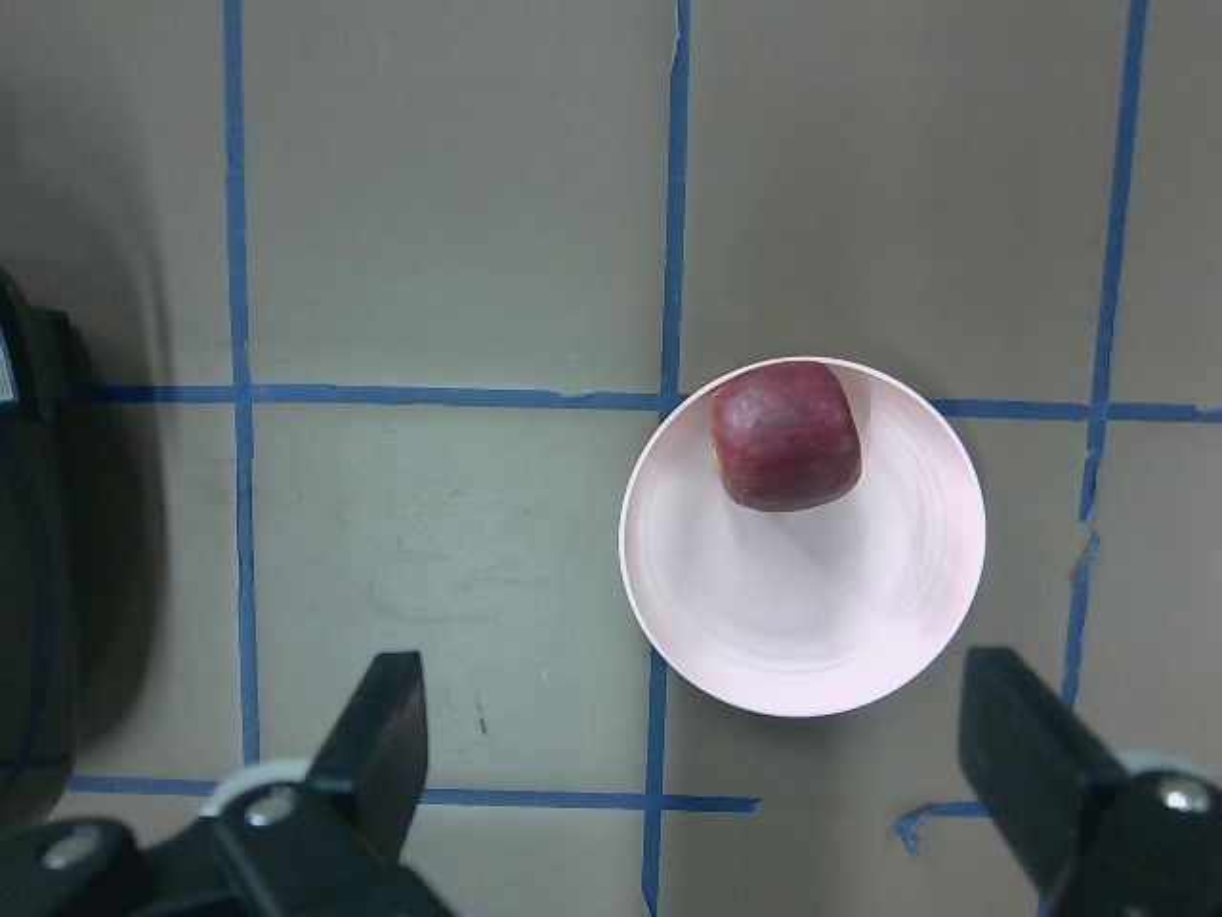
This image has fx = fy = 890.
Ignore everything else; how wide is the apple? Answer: approx. 68 mm
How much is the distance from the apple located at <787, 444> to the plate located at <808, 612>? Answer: approx. 128 mm
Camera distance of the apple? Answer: approx. 429 mm
